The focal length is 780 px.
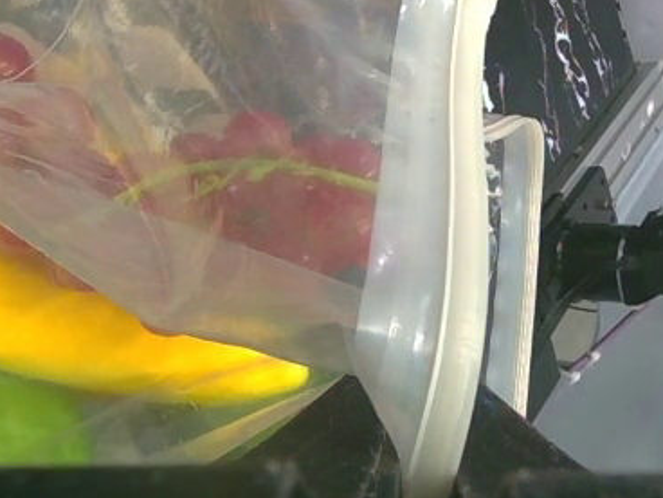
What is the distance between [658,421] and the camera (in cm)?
80.6

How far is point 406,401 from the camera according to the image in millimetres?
86

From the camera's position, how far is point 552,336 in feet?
2.022

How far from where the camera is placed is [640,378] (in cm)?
76.7

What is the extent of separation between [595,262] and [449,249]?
20.46 inches

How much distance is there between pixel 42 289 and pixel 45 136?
41 millimetres

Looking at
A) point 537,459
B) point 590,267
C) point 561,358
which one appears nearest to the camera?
point 537,459

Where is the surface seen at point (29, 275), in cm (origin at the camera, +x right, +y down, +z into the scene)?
(-7.7, 0.7, 21.1)

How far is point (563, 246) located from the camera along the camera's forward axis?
0.598 m

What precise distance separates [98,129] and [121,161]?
0.038 feet

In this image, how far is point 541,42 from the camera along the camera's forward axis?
59.5cm

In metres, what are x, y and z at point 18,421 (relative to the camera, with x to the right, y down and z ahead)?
(-0.084, 0.047, 0.225)

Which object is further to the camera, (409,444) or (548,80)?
(548,80)

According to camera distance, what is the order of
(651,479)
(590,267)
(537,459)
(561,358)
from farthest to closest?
1. (561,358)
2. (590,267)
3. (537,459)
4. (651,479)

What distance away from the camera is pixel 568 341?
2.090 ft

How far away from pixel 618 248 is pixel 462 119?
50.1cm

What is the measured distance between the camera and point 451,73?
0.332ft

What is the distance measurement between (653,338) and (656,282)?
0.282 metres

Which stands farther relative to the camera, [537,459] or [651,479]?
[537,459]

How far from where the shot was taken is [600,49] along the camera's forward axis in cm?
67.9

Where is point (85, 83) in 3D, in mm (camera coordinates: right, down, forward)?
(-57, -39, 189)

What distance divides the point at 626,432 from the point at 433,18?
730mm
